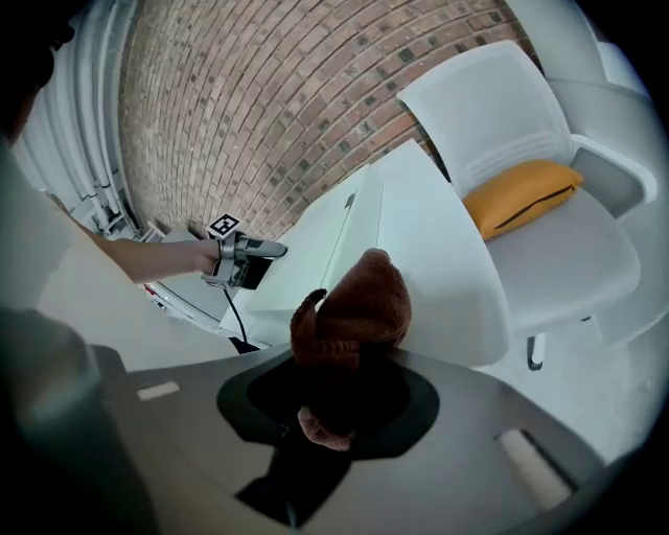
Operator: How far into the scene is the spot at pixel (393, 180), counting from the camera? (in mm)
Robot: 315 mm
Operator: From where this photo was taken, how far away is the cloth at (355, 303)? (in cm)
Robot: 9.1 cm
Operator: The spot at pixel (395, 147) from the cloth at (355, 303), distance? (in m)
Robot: 0.618 m
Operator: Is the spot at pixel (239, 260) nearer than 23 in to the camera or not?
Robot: yes
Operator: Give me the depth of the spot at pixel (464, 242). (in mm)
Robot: 125 mm
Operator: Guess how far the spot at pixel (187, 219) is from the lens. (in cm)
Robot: 108.3 cm
